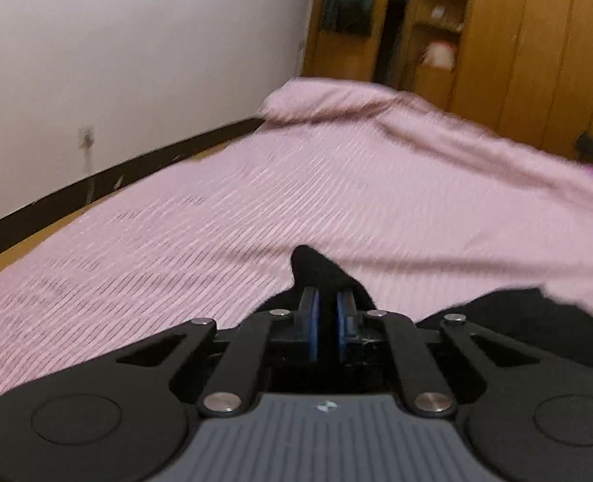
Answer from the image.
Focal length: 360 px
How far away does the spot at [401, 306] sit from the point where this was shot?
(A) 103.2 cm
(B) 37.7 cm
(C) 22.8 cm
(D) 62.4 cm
(B) 37.7 cm
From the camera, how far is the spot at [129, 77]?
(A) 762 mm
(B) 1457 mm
(B) 1457 mm
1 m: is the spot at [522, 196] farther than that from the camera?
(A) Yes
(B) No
(B) No
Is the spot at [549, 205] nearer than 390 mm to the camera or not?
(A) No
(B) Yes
(A) No
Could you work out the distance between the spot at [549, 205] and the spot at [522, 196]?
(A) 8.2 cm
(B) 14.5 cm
(A) 8.2 cm
